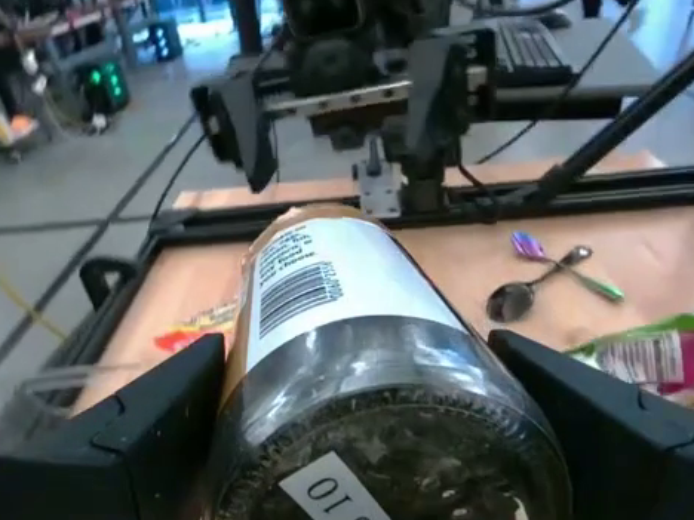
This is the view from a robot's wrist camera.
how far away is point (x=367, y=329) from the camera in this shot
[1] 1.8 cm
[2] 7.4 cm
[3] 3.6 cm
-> 2
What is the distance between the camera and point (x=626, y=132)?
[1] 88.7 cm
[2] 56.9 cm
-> 2
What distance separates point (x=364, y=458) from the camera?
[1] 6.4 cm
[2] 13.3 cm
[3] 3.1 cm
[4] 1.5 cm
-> 1
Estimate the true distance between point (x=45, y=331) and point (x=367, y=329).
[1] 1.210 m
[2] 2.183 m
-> 2
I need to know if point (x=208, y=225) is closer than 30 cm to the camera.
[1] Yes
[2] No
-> 2
